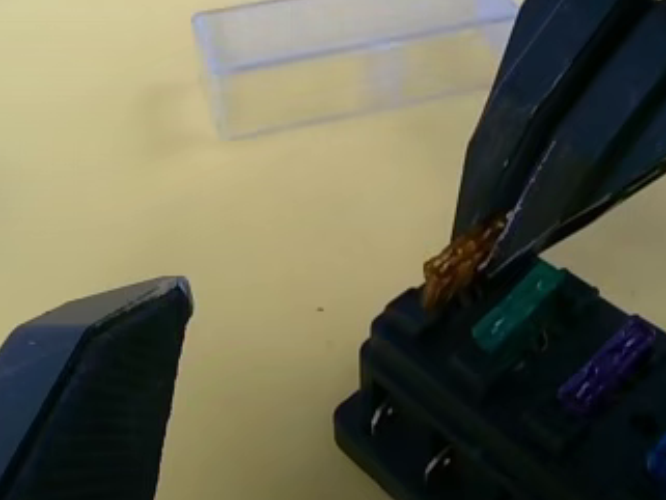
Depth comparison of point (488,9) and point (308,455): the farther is point (488,9).
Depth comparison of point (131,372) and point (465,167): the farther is point (465,167).
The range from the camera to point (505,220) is 13 cm.
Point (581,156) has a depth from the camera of 12 cm.
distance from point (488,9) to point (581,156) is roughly 15 cm
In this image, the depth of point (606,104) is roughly 12 cm.
